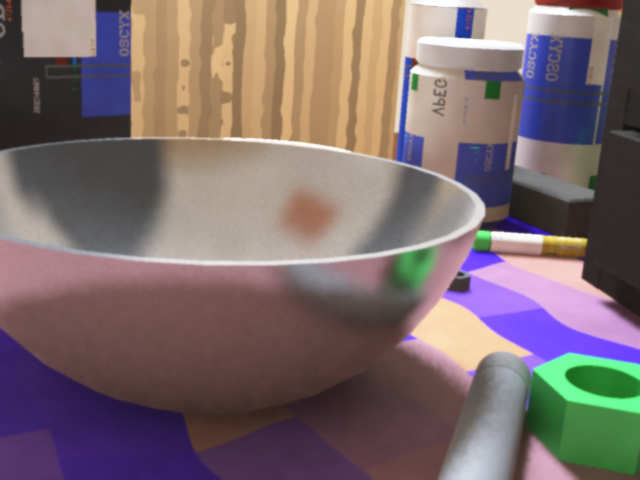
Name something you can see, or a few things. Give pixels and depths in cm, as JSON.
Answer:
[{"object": "nut", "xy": [585, 415], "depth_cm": 25.7}]

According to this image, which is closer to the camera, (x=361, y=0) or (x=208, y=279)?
(x=208, y=279)

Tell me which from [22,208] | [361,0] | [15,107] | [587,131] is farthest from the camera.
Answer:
[361,0]

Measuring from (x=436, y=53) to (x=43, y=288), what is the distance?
1.104 ft

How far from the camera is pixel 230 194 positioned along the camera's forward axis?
0.384 meters

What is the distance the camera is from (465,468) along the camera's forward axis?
22.0 centimetres

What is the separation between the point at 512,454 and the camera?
0.238 m

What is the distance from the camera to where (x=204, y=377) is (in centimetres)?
23.7

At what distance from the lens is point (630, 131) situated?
39.7 centimetres

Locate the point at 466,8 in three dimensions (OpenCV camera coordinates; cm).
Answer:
(9.7, -15.3, 56.9)

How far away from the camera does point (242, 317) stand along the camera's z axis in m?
0.221

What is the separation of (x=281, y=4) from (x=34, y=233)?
0.645m

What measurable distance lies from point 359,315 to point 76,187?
16.9 centimetres

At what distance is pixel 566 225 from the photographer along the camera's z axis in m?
0.514

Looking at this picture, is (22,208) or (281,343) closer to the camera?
(281,343)

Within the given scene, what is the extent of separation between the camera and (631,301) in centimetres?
40.0

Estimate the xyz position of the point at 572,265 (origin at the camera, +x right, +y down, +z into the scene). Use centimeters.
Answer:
(13.6, 1.4, 46.6)

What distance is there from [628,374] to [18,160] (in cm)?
23.6
